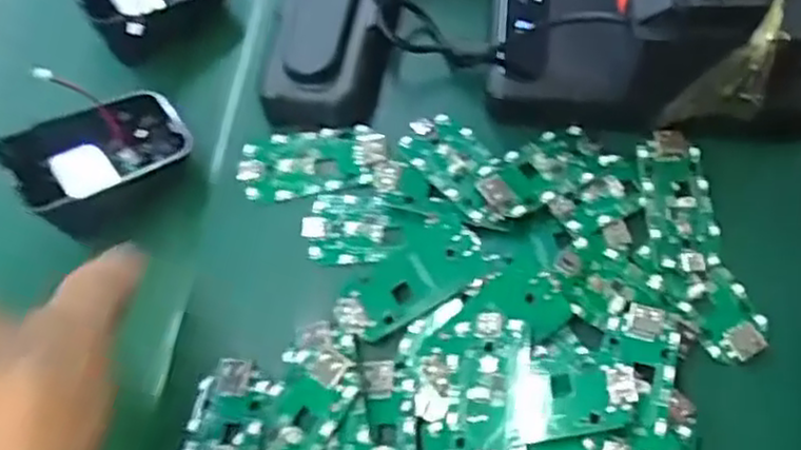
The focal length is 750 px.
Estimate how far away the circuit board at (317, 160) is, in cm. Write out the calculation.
Opposite edges: (236, 180), (398, 163)
Actual size ~ 7.3 cm
Size in pixels = sqrt((398 - 236)**2 + (180 - 163)**2) = 163 px
Distance from the camera = focal length * actual size / size in pixels = 750 * 7.3 / 163 = 33.6 cm
